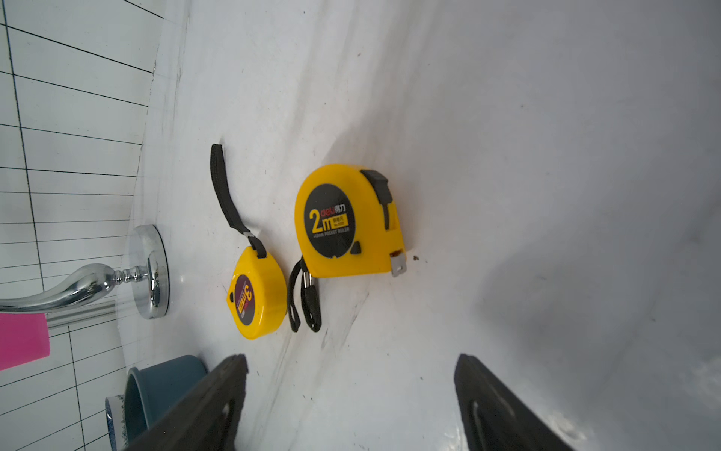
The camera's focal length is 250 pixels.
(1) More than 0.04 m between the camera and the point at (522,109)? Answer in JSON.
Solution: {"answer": true}
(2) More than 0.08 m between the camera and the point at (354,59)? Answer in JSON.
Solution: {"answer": true}
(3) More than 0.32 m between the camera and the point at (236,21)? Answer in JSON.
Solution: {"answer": false}
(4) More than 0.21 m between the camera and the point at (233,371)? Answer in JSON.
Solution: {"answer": false}
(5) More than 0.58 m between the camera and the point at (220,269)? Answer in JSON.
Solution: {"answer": false}
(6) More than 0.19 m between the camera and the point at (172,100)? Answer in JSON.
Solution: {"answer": true}
